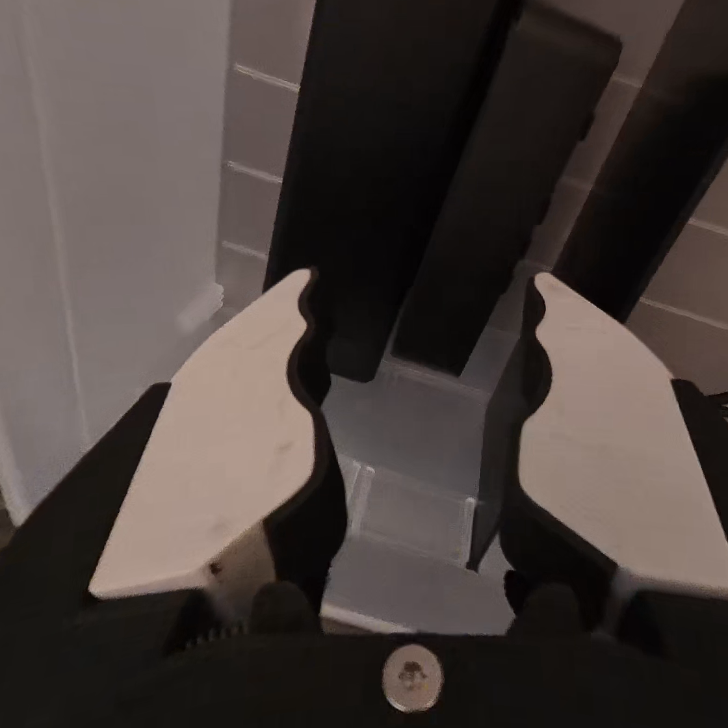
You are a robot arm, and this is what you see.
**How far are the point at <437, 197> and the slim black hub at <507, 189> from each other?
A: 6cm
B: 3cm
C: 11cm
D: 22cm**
B: 3cm

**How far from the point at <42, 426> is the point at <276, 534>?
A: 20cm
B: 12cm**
B: 12cm

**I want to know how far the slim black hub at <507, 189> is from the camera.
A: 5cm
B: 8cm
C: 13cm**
C: 13cm

